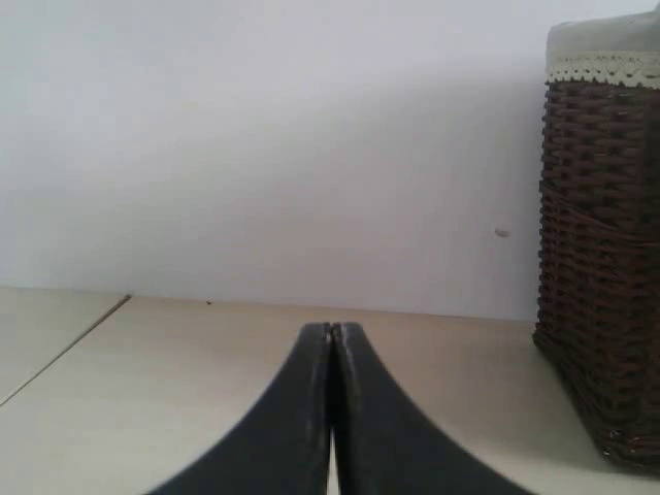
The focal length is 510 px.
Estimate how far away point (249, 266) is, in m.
0.692
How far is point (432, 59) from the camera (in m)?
0.574
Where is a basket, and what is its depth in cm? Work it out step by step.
Position in the image: (596, 332)
Edges: (597, 83), (597, 443)
Apparent size = 443 − 83 = 360 px
True size ≈ 30.1 cm
Distance = focal length × true size / apparent size = 510 × 30.1 / 360 = 42.6 cm
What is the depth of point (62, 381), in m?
0.540
